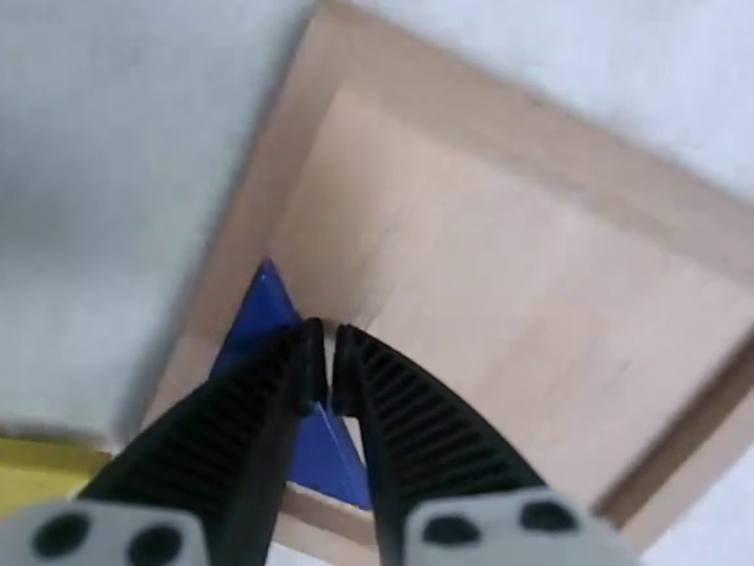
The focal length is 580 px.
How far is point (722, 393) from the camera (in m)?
0.136
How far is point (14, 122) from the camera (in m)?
0.115
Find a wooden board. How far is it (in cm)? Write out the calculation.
Position in the image: (555, 269)
Edges: (233, 205), (719, 385)
Span in the image = sqrt((719 - 233)**2 + (385 - 205)**2) = 518 px
Actual span ~ 11.6 cm
Depth = focal length * actual span / span in the image = 580 * 11.6 / 518 = 13.0 cm
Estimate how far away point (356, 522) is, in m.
0.162
